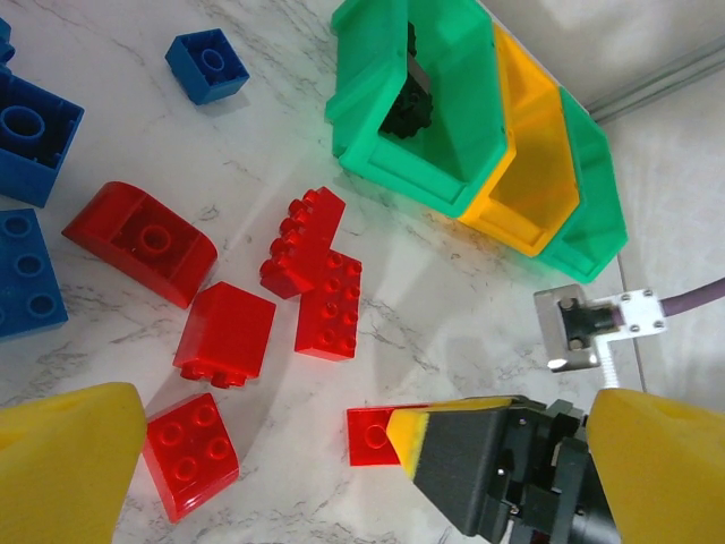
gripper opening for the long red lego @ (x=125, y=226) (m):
0.035
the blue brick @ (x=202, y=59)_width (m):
0.037
